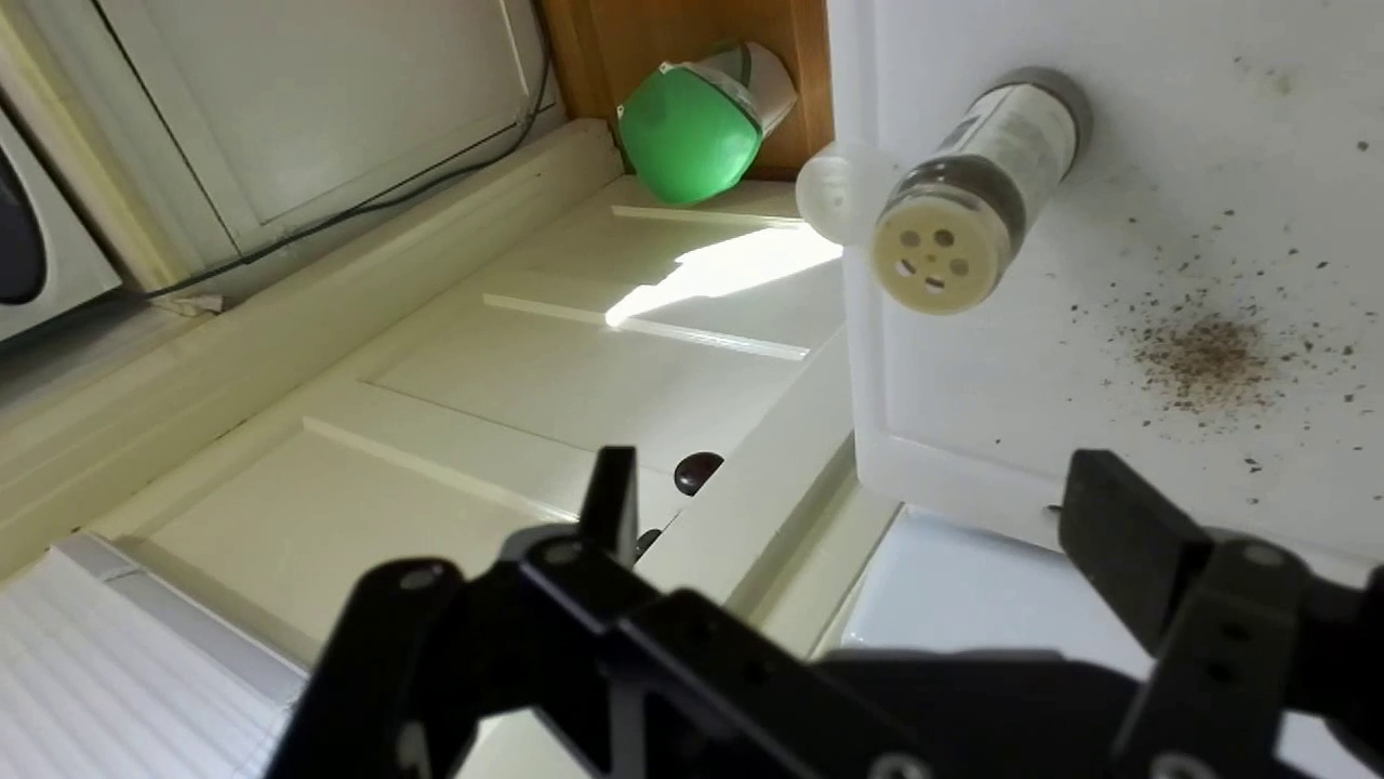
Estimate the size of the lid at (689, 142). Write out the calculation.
Physical span ≈ 23.4 cm
Opposite edges: (635, 92), (734, 184)
Span in pixels = √((734 - 635)² + (184 - 92)²) = 135 px
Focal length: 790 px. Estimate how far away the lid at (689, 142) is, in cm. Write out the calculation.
Distance from the camera = focal length · physical span / span in pixels = 790 · 23.4 / 135 = 136.9 cm
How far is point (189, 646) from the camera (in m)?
0.828
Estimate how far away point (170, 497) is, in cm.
112.8
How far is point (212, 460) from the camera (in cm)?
118.9
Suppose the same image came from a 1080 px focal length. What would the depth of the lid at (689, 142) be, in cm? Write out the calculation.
Distance from the camera = focal length · physical span / span in pixels = 1080 · 23.4 / 135 = 187.2 cm
